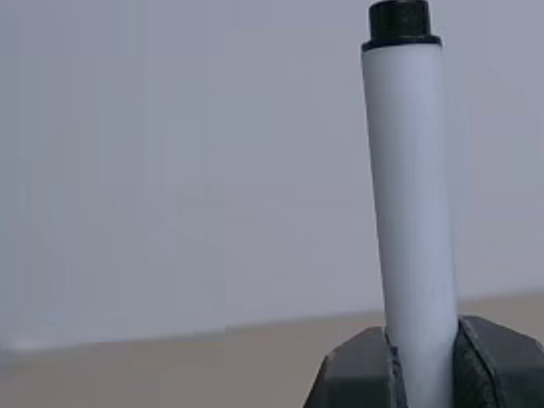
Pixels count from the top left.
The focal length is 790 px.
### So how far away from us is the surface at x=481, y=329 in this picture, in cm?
about 8.9 centimeters

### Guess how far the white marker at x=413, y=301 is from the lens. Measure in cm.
about 9.2 centimeters

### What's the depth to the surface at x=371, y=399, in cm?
about 7.5 centimeters

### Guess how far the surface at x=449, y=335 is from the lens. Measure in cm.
about 9.2 centimeters

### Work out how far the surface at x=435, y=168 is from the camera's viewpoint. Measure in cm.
about 9.2 centimeters

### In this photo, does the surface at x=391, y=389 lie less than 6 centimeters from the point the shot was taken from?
no

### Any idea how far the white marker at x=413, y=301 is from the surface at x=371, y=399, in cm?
about 2.0 centimeters

